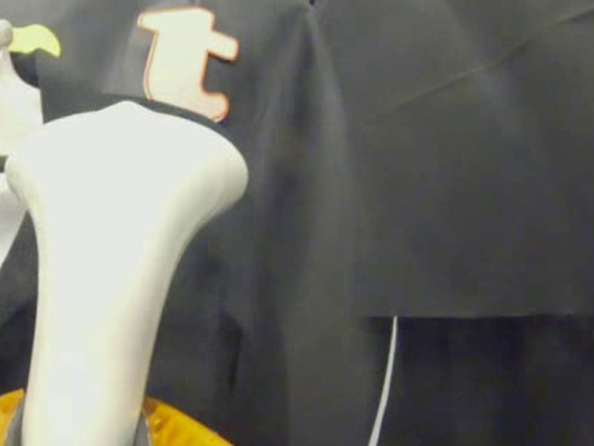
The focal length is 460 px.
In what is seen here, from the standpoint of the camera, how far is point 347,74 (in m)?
0.774

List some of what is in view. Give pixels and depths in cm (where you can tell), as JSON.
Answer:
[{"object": "thin white cord", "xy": [383, 397]}, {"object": "garment steamer", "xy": [101, 333], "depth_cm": 10.9}]

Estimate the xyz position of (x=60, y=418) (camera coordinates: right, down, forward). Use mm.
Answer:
(-54, 59, 95)

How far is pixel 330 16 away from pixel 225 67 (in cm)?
24.2

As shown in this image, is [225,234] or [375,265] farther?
[375,265]

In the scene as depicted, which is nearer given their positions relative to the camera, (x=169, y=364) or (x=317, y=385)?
(x=169, y=364)

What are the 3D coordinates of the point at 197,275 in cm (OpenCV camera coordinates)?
(-5.7, 3.5, 26.0)

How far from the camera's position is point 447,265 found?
2.101ft

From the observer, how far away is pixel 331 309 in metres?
0.777

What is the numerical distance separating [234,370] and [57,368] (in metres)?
0.182

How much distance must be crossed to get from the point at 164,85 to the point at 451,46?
0.486 metres

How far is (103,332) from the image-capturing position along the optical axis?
109mm

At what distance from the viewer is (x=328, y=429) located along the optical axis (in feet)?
2.563

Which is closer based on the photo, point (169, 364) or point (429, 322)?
point (169, 364)

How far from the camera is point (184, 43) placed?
0.738m

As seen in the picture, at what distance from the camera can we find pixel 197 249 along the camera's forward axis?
26.5 cm

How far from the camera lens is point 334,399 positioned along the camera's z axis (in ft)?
2.565

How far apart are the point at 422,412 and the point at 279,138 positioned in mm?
620
